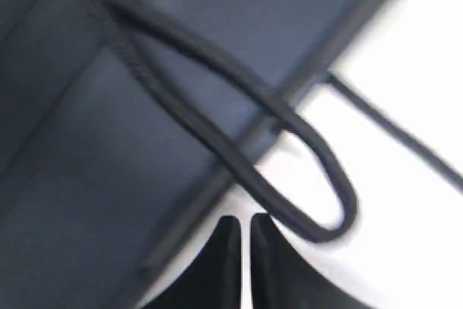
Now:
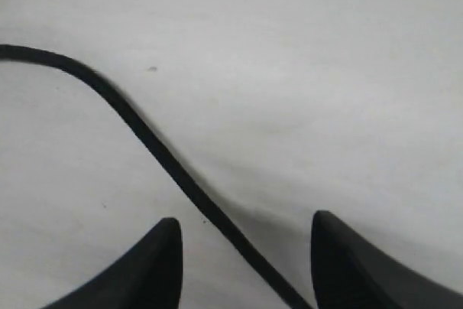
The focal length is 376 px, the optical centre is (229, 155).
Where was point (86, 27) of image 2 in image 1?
out of view
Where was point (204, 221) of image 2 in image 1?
out of view
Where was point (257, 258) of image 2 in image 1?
out of view
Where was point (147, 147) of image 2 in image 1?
out of view
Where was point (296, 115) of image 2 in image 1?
out of view
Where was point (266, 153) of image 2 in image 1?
out of view
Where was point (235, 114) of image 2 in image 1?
out of view
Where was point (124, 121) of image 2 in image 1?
out of view
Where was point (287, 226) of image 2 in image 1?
out of view
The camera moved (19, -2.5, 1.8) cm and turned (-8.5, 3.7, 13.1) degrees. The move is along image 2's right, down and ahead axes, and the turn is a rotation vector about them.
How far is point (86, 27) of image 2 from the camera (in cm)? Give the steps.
Same point in image 1: out of view, so can't triangulate
Depth ≈ 17.0 cm
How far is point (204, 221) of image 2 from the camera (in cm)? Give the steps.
Same point in image 1: out of view, so can't triangulate
Depth ≈ 17.4 cm
